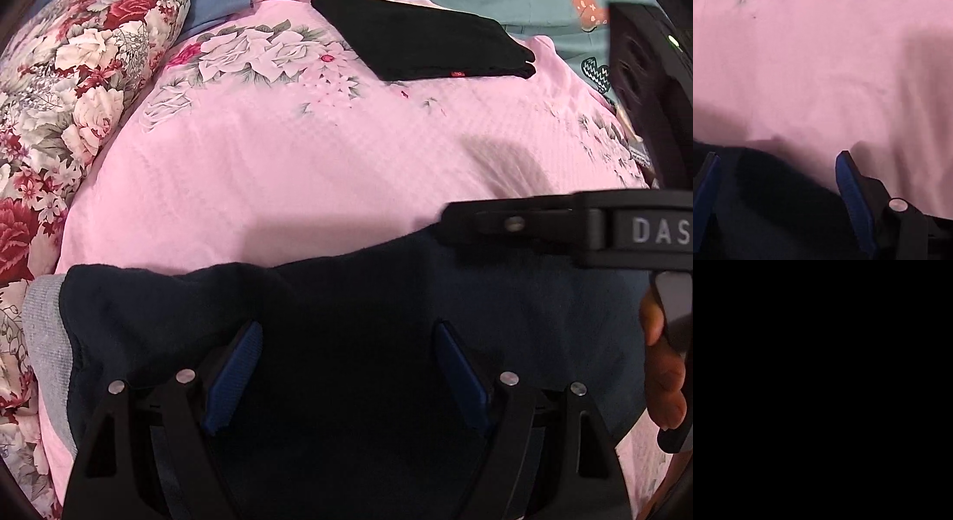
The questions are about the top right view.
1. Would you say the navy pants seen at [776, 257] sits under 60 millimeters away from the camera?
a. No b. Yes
a. No
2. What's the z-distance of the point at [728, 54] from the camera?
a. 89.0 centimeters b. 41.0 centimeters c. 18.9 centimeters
c. 18.9 centimeters
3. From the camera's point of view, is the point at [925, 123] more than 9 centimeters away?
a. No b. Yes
b. Yes
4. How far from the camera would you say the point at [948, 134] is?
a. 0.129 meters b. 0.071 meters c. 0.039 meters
a. 0.129 meters
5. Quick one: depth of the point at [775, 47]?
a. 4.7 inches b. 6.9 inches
b. 6.9 inches
